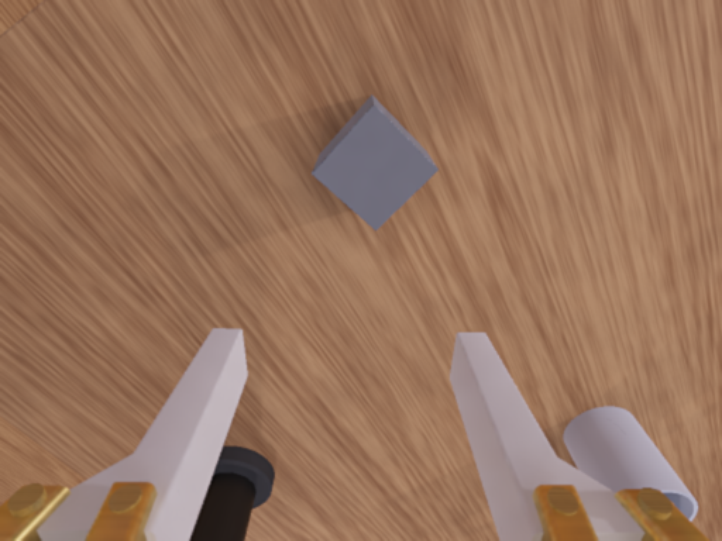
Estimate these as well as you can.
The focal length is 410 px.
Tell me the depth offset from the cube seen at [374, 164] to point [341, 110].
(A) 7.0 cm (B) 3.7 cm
(B) 3.7 cm
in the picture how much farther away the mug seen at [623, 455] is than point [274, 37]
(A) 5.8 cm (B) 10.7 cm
(B) 10.7 cm
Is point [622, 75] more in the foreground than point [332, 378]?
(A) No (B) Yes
(B) Yes
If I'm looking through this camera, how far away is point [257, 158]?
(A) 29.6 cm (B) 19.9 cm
(A) 29.6 cm
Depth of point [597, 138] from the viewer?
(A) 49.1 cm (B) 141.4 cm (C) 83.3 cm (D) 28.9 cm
(D) 28.9 cm
